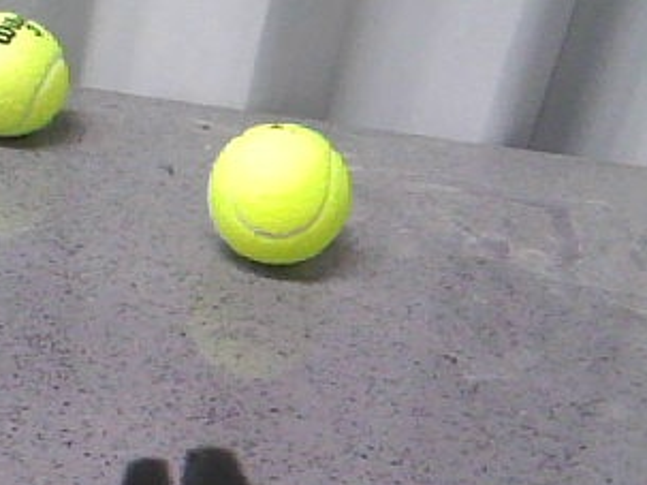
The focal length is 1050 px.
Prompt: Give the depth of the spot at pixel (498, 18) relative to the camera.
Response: 26.9in

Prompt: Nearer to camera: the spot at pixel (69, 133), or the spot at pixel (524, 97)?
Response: The spot at pixel (69, 133)

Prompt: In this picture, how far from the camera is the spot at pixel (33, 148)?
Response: 22.3in

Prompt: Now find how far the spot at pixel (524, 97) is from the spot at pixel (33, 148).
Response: 12.9in

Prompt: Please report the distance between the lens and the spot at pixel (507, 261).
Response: 22.1in

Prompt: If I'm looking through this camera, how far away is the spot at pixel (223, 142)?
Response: 24.7in

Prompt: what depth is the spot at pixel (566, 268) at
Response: 22.4in

